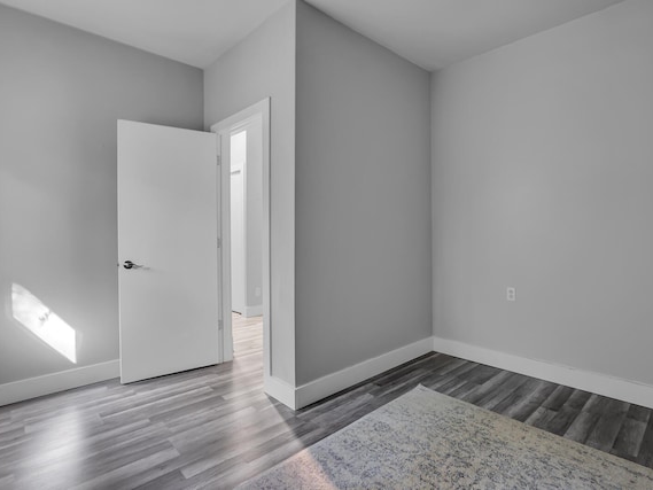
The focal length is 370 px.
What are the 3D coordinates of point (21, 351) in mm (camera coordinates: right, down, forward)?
(-2242, 785, 2759)

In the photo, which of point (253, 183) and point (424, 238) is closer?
point (424, 238)

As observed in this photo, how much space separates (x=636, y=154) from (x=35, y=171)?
4.37m

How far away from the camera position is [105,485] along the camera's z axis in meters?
1.79

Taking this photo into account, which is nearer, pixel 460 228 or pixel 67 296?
pixel 67 296

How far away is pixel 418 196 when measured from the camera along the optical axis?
143 inches

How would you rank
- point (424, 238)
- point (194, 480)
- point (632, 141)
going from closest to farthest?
1. point (194, 480)
2. point (632, 141)
3. point (424, 238)

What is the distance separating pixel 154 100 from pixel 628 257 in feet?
13.2

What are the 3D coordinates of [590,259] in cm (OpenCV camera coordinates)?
(201, 11, 276)

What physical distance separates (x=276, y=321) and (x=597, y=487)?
202cm

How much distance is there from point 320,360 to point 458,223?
6.25 feet

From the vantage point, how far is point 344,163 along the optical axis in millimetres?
2908

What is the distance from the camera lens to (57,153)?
9.52 feet

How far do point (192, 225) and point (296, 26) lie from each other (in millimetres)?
1832

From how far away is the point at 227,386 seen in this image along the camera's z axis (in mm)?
2947

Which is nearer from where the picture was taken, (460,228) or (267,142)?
(267,142)

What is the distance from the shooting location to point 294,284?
2.58m

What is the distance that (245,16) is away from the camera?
2.75m

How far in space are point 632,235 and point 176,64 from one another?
4.04 metres

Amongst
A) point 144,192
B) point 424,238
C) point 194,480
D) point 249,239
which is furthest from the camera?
point 249,239

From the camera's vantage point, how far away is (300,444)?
83.0 inches

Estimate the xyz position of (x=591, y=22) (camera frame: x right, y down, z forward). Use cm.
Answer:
(198, -166, 271)

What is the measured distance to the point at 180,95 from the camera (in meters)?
3.52
